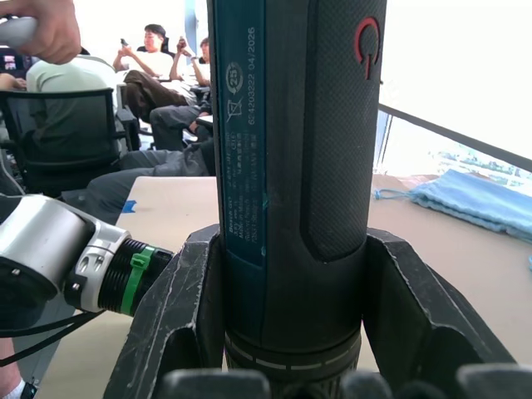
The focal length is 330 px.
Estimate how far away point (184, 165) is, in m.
1.295
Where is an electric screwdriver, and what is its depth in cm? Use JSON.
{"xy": [296, 81], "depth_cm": 5.9}
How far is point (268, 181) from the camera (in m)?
0.064
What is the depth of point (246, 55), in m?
0.060
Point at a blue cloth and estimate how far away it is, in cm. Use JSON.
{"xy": [475, 199], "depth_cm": 59.9}
